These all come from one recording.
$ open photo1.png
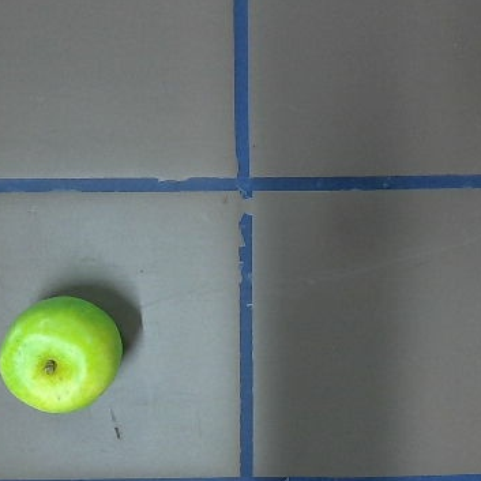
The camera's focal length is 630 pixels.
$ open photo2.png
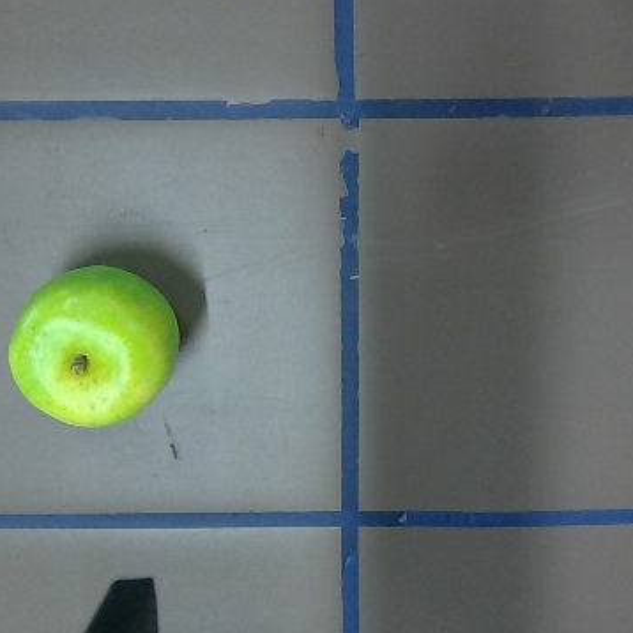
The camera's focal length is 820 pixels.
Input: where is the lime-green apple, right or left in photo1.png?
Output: Left.
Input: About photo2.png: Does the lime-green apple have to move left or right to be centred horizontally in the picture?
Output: Right.
